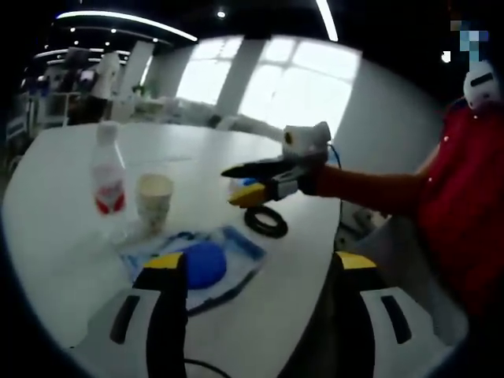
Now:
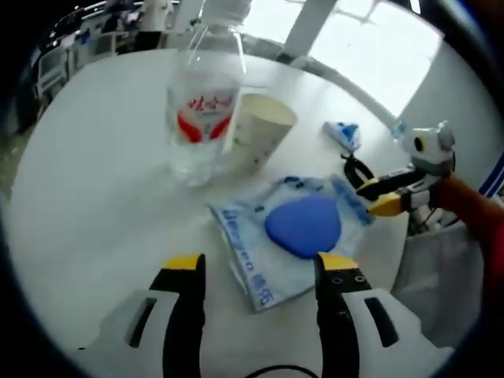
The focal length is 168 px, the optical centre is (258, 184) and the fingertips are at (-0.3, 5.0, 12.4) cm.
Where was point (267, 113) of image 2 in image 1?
[147, 190]
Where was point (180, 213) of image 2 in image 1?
[106, 262]
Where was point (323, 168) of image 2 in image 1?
[219, 220]
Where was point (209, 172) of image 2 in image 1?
[124, 233]
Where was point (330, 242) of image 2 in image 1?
[213, 277]
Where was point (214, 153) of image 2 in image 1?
[122, 220]
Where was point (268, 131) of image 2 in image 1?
[152, 201]
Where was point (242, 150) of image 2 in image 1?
[142, 217]
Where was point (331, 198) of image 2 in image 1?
[219, 243]
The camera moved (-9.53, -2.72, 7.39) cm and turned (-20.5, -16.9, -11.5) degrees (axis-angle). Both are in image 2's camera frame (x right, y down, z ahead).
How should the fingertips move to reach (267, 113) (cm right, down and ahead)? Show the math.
Same point in image 1: (147, 190)
Lens distortion: too large to triangulate
Depth by eye ≈ 19.6 cm
Right of the camera ≈ 1.1 cm
Down from the camera ≈ -8.9 cm
Offset = (right, down, depth) - fingertips = (1.1, -8.9, 19.6) - (-0.3, 5.0, 12.4) = (1.4, -13.9, 7.2) cm
Is that point where the fingertips would close? no
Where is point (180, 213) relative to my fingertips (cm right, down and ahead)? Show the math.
Same point in image 1: (106, 262)
Lens distortion: too large to triangulate
Depth by eye ≈ 14.7 cm
Right of the camera ≈ -7.5 cm
Down from the camera ≈ 2.8 cm
Offset = (right, down, depth) - fingertips = (-7.5, 2.8, 14.7) - (-0.3, 5.0, 12.4) = (-7.2, -2.2, 2.3) cm
Is that point where the fingertips would close? no
